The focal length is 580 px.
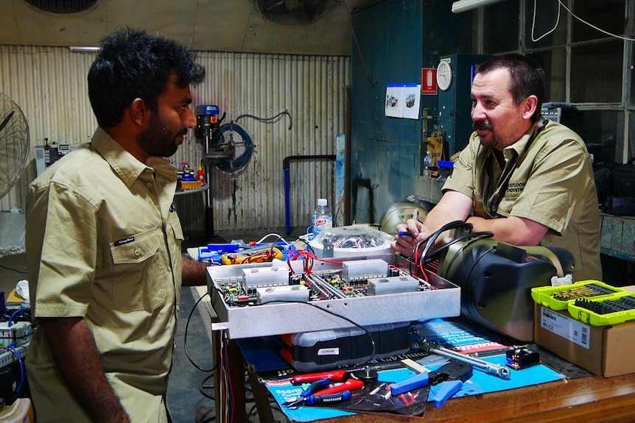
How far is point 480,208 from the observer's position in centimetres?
245

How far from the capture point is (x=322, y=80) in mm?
7156

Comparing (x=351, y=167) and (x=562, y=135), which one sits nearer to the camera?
(x=562, y=135)

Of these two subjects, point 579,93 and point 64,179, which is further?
point 579,93

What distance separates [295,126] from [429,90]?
7.98 ft

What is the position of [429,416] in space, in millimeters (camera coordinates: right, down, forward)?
(247, 451, 1271)

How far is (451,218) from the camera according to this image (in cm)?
241

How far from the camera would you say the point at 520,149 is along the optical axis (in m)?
2.16

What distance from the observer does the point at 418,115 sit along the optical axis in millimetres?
5168

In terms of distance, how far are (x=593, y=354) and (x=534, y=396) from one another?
0.22m

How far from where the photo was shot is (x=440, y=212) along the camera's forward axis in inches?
97.0

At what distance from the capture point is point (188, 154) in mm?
6723

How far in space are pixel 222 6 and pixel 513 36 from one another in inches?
121

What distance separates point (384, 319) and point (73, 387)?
756 mm

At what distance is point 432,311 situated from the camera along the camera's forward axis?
149cm

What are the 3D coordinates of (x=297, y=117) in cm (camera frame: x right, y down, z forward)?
(-24, -116, 712)

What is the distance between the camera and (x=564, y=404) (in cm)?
133

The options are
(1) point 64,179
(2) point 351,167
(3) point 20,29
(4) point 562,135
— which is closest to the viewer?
(1) point 64,179

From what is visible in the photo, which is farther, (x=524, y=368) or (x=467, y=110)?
(x=467, y=110)

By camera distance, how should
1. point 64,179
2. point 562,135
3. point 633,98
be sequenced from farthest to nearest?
point 633,98, point 562,135, point 64,179

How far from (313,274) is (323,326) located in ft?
1.13

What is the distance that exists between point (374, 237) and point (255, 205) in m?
5.01

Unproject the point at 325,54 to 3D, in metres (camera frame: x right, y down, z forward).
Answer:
(0.09, -1.93, 7.07)
